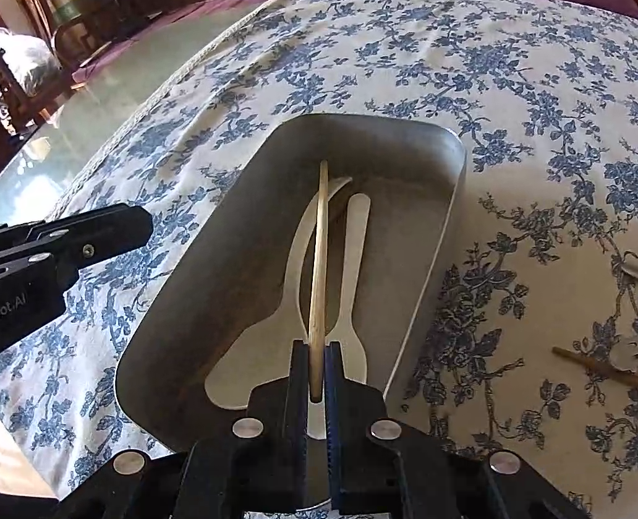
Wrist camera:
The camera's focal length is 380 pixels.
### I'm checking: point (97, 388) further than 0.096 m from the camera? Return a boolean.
True

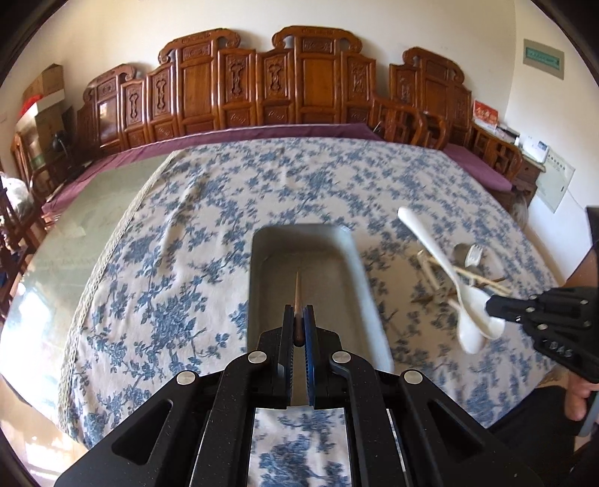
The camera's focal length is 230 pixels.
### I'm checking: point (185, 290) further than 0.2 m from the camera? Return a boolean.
True

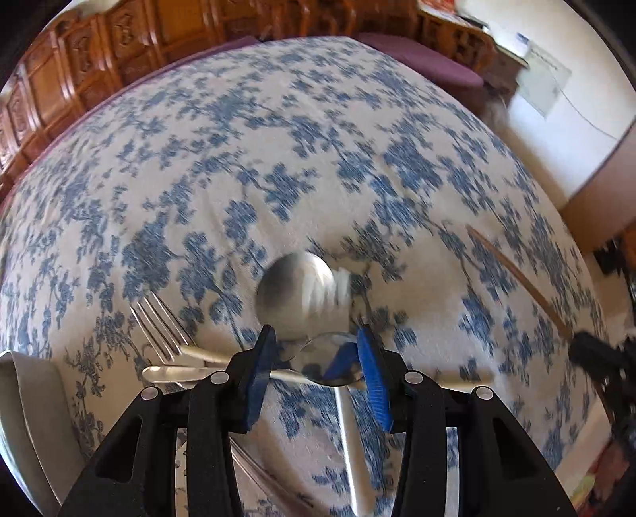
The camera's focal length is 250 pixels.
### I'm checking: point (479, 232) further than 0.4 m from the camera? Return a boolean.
False

